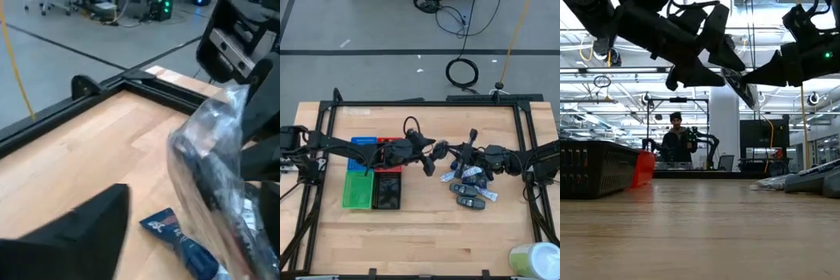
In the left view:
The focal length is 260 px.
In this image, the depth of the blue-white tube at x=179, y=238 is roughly 26.5 centimeters.
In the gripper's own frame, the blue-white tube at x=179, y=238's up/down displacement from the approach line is 12.9 centimeters down.
